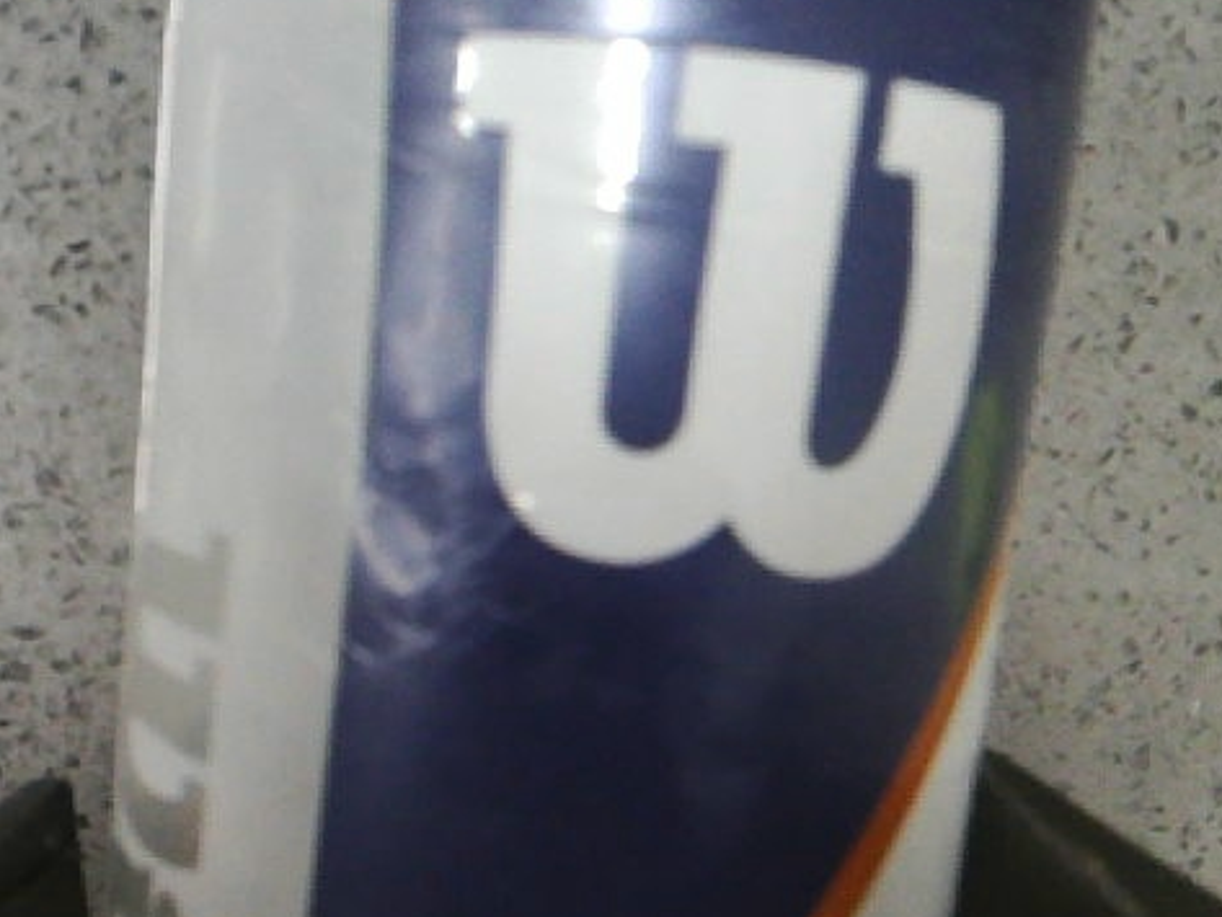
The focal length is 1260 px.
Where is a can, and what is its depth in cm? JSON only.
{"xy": [600, 275], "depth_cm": 7.1}
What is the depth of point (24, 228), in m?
0.122
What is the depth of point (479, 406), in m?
0.073
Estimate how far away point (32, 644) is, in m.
0.128
